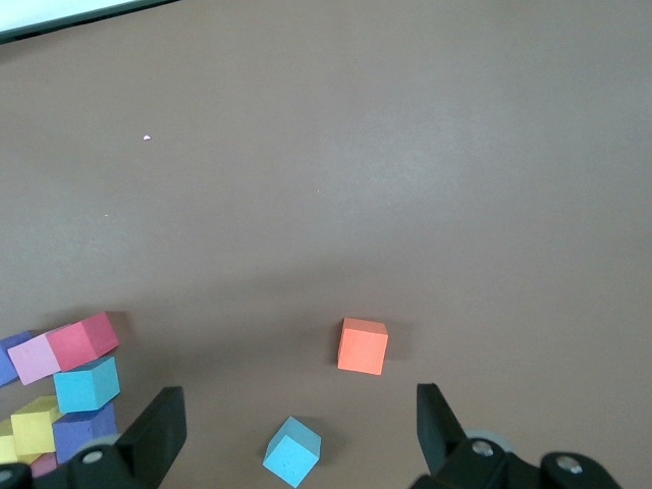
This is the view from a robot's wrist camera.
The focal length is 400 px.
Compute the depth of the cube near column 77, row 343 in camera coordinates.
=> That's 566 millimetres.
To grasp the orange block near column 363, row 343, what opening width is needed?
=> roughly 62 millimetres
